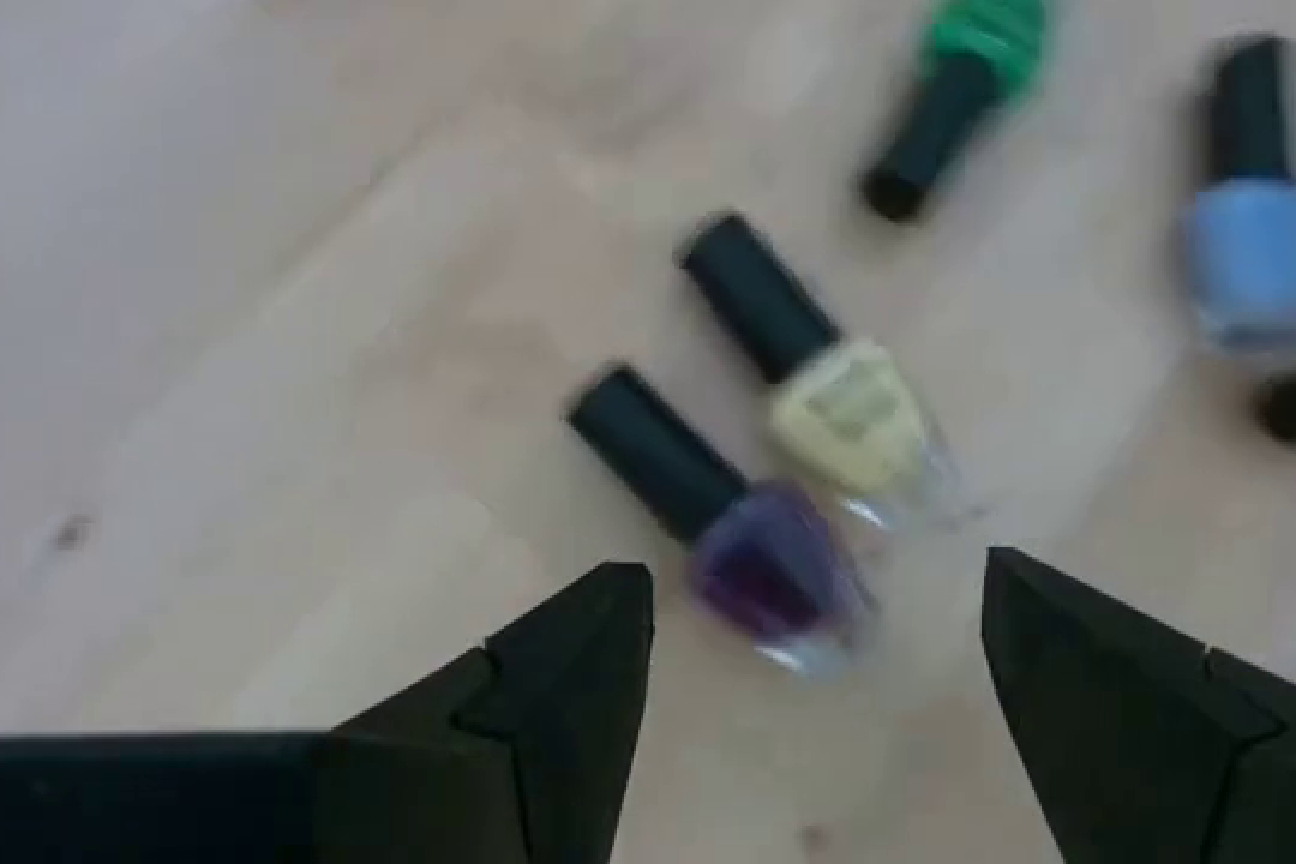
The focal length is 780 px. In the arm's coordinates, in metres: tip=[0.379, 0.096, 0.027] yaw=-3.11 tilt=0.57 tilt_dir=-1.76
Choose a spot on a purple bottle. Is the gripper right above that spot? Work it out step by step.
Purple bottle: pixel (774, 572)
Going straight down, the gripper lands at: (797, 577)
Offset right in the picture: about -0.004 m
Offset up in the picture: about 0.001 m
Picture right, in the arm's axes = (cos(yaw), sin(yaw)) = (cos(-3.11), sin(-3.11)) = (-1.000, -0.032)
Picture up, in the arm's axes = (-sin(yaw), cos(yaw)) = (0.032, -1.000)
Move = offset right * picture right + offset up * picture up = -0.004 * (-1.000, -0.032) + 0.001 * (0.032, -1.000) = (0.004, -0.001) m
New position = tip + move = (0.379, 0.096) + (0.004, -0.001) = (0.383, 0.095) m
Length of the move = sqrt(0.004^2 + (-0.001)^2) = 0.004 m
Lined up (within 0.02 m)? 0.004 < 0.02, so yes
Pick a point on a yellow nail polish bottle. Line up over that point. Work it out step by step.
Yellow nail polish bottle: pixel (855, 428)
Going straight down, the gripper lands at: (797, 577)
Offset right in the picture: about 0.013 m
Offset up in the picture: about 0.026 m
Picture right, in the arm's axes = (cos(yaw), sin(yaw)) = (cos(-3.11), sin(-3.11)) = (-1.000, -0.032)
Picture up, in the arm's axes = (-sin(yaw), cos(yaw)) = (0.032, -1.000)
Move = offset right * picture right + offset up * picture up = 0.013 * (-1.000, -0.032) + 0.026 * (0.032, -1.000) = (-0.012, -0.026) m
New position = tip + move = (0.379, 0.096) + (-0.012, -0.026) = (0.367, 0.070) m
Length of the move = sqrt((-0.012)^2 + (-0.026)^2) = 0.029 m
Lined up already (within 0.02 m)? 0.029 >= 0.02, so no
